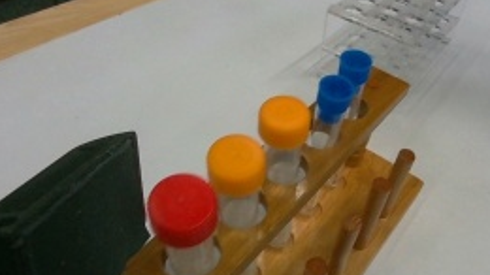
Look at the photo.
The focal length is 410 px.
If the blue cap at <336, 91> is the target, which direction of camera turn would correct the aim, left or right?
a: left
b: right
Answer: b
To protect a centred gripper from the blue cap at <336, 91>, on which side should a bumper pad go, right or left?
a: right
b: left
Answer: a
